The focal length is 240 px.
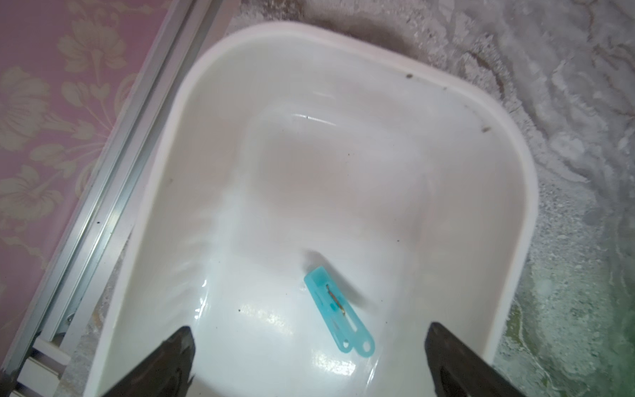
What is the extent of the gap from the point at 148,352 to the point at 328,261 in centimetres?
11.6

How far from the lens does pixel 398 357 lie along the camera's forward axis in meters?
0.155

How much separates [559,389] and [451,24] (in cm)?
25.0

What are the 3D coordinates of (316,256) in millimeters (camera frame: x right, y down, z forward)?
(-1, 38, 166)

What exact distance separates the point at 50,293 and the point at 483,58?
1.272 feet

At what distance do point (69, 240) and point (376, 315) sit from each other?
0.265 metres

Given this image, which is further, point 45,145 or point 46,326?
point 46,326

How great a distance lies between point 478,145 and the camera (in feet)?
0.384

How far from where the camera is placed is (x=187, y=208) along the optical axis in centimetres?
12.9

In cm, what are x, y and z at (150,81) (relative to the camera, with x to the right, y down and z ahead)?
(-14.9, -9.7, 20.9)

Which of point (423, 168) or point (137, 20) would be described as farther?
point (137, 20)

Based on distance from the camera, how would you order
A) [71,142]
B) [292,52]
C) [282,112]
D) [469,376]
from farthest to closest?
1. [71,142]
2. [282,112]
3. [292,52]
4. [469,376]

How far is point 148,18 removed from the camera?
20.2cm

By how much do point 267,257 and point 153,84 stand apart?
0.583ft

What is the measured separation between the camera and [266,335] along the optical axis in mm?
166

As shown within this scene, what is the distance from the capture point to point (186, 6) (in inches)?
8.10

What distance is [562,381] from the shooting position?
170 mm

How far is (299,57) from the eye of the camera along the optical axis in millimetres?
116

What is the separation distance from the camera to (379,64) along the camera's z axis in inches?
4.25

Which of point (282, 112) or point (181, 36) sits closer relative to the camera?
point (282, 112)

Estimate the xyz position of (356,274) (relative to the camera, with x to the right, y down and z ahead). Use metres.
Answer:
(0.027, 0.050, 0.165)

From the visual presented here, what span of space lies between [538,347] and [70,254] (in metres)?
0.375

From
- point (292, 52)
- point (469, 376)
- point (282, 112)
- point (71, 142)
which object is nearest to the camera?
point (469, 376)
